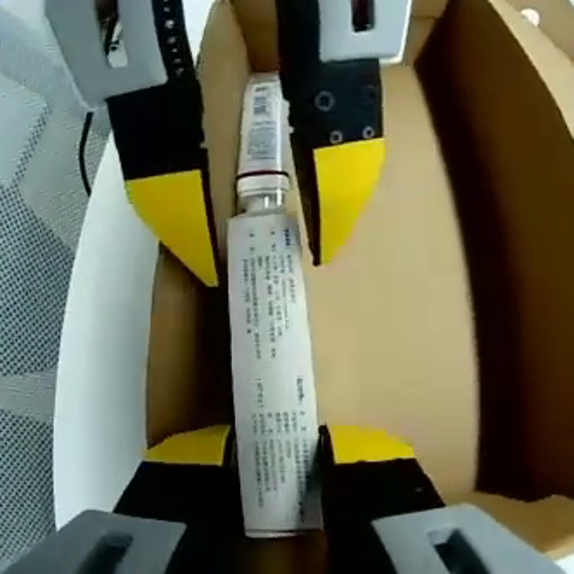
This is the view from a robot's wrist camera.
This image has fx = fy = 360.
What's the camera depth reading for the white squeeze tube (mm)? A rough figure will do.
107 mm
What's the camera depth reading for the open cardboard shoe box (mm)? A rough figure will do.
133 mm
For a 12 mm opening, is the white squeeze tube narrow enough? Yes or no?
no
Give the 3D distance separating the open cardboard shoe box located at (535, 239) and the white squeeze tube located at (272, 360). In mm, please. A rough figure will do.
127 mm
